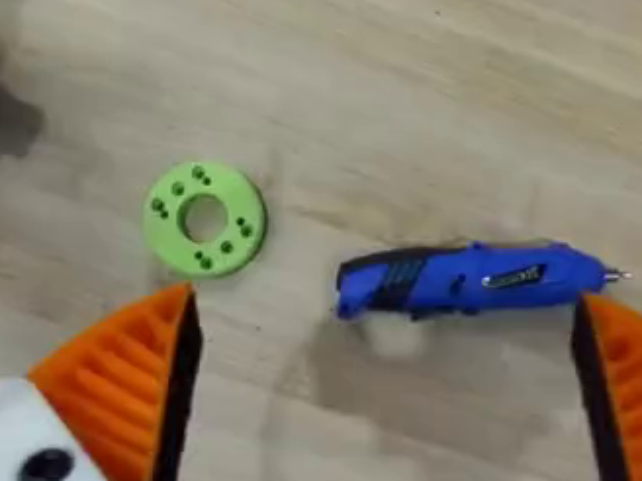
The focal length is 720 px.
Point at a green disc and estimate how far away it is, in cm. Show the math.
Pixel: (200, 259)
Edges: (143, 219), (265, 219)
Size in pixels = 265 - 143 = 122 px
Physical size ≈ 9.0 cm
Depth = focal length · physical size / size in pixels = 720 · 9.0 / 122 = 53.1 cm
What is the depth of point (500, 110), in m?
0.576
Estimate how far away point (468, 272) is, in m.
0.522
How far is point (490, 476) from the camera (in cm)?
55.7
